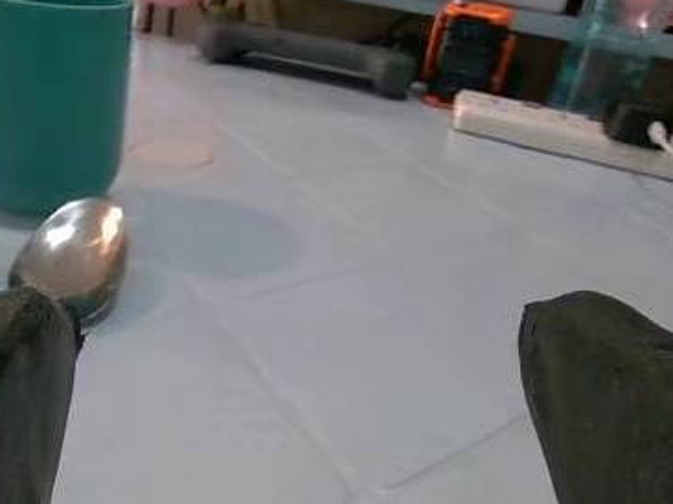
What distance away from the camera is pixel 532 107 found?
0.622 metres

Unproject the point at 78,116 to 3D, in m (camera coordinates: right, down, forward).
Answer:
(-0.105, -0.055, 0.295)

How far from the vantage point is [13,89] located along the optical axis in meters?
0.279

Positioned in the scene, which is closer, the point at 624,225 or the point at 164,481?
the point at 164,481

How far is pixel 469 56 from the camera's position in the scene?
0.646 meters

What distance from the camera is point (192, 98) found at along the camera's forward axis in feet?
1.814

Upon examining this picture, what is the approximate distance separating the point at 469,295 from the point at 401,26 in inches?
20.12

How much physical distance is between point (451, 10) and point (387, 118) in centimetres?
11.8

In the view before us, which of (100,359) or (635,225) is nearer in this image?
(100,359)

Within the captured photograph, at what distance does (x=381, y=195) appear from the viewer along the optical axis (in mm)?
430

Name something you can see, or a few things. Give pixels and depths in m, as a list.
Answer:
- mug (34,85): 0.280 m

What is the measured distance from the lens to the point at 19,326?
0.079 m

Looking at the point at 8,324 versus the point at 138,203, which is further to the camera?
the point at 138,203

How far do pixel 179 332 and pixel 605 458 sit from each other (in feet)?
0.652

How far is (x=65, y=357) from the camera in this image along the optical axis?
94 millimetres

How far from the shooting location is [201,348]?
252 millimetres

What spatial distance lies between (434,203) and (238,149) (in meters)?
0.125

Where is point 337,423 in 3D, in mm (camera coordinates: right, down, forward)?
(0, 54, 230)
